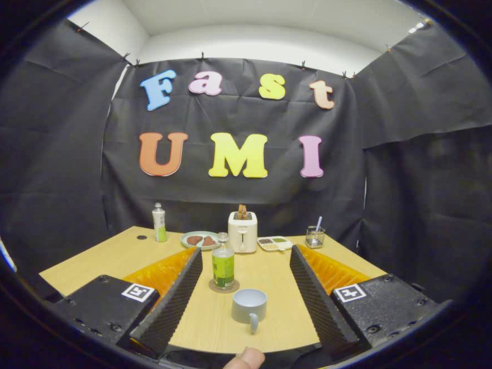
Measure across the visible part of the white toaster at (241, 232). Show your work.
True size ≈ 11.5 cm
Endpoints: (228, 232), (257, 232)
Apparent size = 257 − 228 = 29 px
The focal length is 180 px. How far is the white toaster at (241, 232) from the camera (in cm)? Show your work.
Distance = focal length × true size / apparent size = 180 × 11.5 / 29 = 71.4 cm
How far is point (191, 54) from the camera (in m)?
1.039
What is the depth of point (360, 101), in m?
1.048
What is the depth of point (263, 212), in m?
1.027
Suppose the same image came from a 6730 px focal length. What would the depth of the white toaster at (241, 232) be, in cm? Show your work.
Distance = focal length × true size / apparent size = 6730 × 11.5 / 29 = 2668.8 cm
